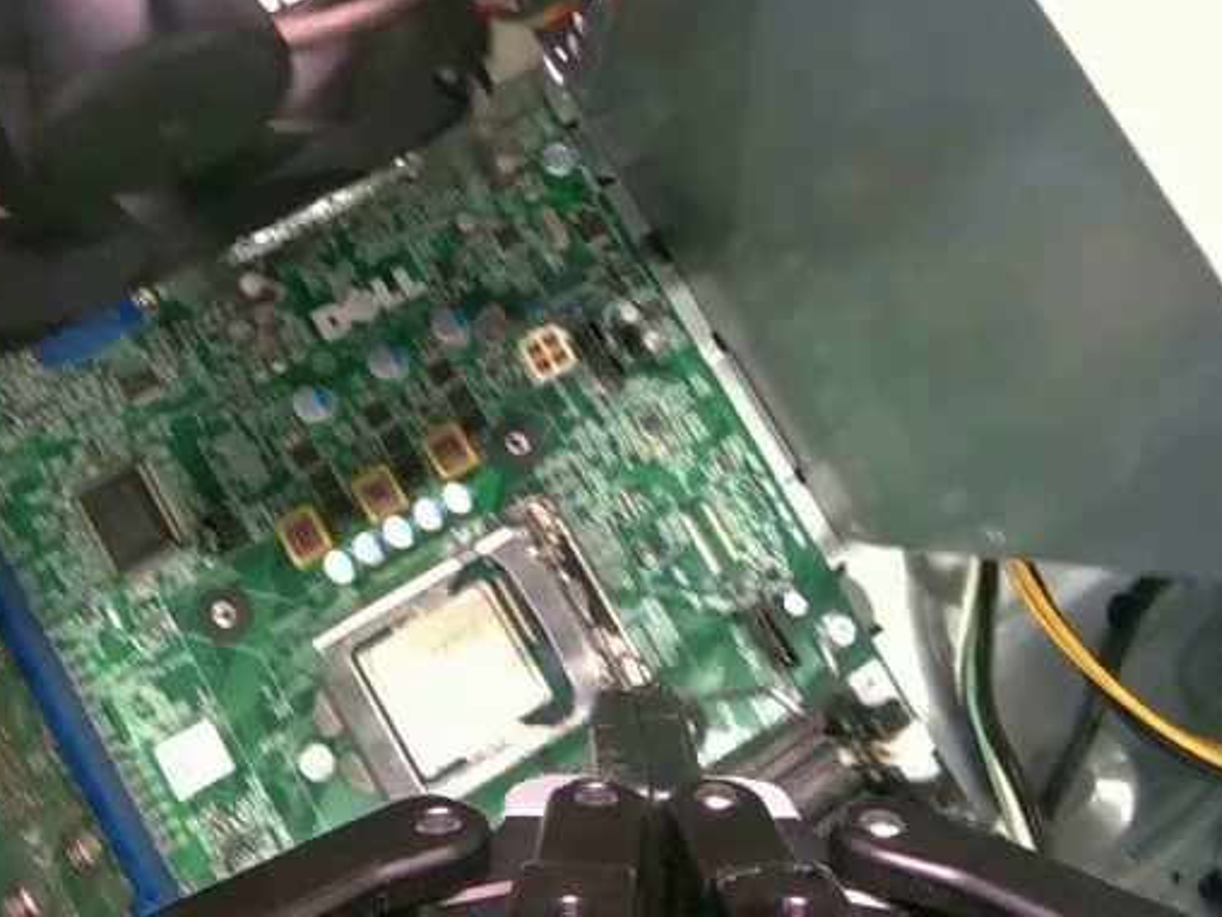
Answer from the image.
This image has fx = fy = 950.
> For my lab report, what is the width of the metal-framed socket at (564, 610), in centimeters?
5.8 cm
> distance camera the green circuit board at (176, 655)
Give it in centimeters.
20.9 cm
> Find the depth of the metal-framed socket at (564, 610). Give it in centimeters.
21.7 cm
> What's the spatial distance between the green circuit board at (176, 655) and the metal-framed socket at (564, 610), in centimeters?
8.6 cm
